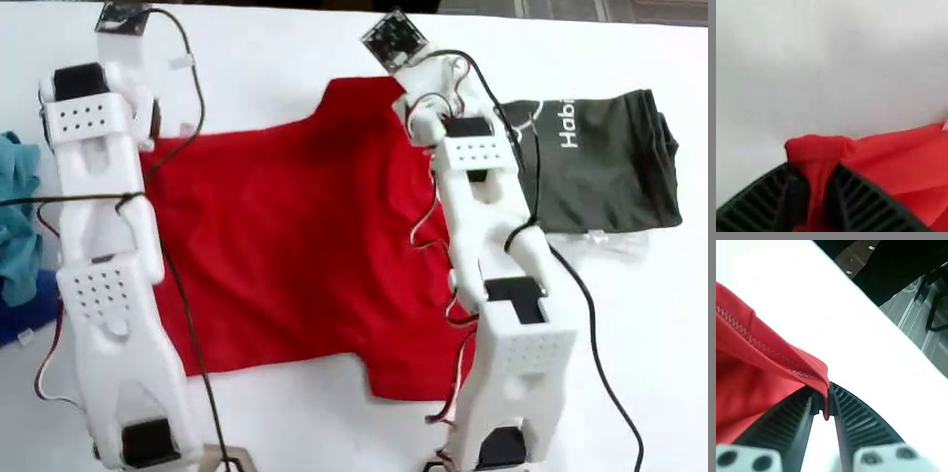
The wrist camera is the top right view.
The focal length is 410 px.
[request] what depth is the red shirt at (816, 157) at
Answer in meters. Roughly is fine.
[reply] About 0.13 meters
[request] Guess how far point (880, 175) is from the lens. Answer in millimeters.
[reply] About 160 millimeters
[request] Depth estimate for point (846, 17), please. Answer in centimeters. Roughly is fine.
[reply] About 17 centimeters
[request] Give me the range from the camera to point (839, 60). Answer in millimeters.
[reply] About 175 millimeters
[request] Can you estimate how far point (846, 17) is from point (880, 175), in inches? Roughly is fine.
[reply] About 3 inches
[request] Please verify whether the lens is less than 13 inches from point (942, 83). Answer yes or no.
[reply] Yes
